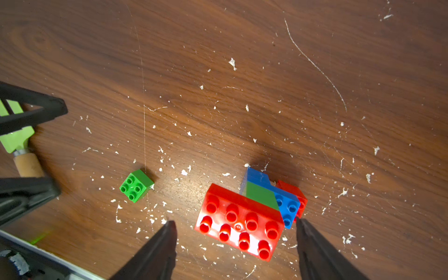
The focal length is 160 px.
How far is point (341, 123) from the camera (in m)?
0.212
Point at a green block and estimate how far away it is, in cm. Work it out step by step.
Position in the image: (137, 184)
Edge pixels: (127, 177), (144, 194)
Size in pixels = sqrt((144 - 127)^2 + (194 - 177)^2) = 24 px
True size ≈ 3.4 cm
Distance from the camera = focal length * true size / size in pixels = 160 * 3.4 / 24 = 22.7 cm
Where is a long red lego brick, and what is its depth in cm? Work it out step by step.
Position in the image: (235, 220)
Edge pixels: (202, 206), (278, 239)
Size in pixels = sqrt((278 - 202)^2 + (239 - 206)^2) = 83 px
True size ≈ 5.9 cm
Distance from the camera = focal length * true size / size in pixels = 160 * 5.9 / 83 = 11.4 cm
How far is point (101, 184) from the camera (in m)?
0.258
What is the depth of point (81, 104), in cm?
24.9
